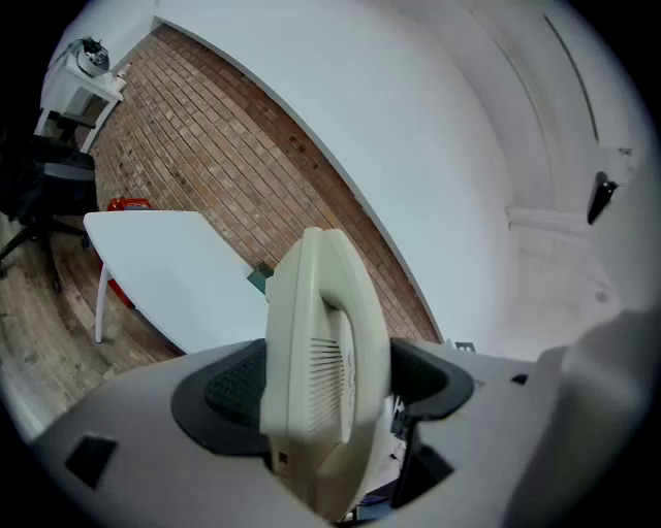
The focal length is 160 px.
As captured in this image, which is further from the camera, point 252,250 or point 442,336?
point 442,336

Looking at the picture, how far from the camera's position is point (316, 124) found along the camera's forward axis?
22.55 inches

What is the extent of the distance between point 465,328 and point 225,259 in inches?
82.74

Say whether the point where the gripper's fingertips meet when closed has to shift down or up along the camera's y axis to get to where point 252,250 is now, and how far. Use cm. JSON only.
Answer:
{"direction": "up", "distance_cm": 13.2}

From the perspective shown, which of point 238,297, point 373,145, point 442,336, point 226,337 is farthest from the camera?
point 442,336

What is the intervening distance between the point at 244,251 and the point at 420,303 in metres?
1.359

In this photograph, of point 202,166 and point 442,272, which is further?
point 442,272

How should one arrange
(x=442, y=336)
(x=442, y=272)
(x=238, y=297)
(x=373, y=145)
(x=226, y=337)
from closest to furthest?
(x=226, y=337), (x=238, y=297), (x=373, y=145), (x=442, y=272), (x=442, y=336)

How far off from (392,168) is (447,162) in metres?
0.450

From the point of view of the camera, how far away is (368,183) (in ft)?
2.295

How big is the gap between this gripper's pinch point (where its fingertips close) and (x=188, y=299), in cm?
48.4

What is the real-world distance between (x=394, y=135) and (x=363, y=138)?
190 mm

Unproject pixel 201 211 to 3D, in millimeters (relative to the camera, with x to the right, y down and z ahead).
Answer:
(-692, -284, 676)

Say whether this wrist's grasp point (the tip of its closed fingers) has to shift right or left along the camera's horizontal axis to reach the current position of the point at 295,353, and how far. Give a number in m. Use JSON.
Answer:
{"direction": "left", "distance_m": 0.024}

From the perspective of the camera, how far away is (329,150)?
621 millimetres

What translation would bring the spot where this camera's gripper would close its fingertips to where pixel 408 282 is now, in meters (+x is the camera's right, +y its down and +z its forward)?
(0.574, 0.078, 0.982)

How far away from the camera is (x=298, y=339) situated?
2.75 inches

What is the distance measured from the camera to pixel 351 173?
672 mm

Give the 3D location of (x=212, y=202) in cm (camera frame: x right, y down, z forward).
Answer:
(-62.7, -32.9, 67.8)

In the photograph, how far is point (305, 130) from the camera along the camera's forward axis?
2.045ft

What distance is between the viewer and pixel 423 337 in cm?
135.1

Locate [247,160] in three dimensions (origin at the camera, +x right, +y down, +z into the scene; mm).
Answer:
(-434, -545, 667)

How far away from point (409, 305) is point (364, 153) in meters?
1.122

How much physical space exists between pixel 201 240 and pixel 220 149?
51.2 centimetres

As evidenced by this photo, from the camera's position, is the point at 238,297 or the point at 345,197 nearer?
the point at 238,297

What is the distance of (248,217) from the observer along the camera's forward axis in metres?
0.747

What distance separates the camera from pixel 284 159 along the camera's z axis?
2.332 ft
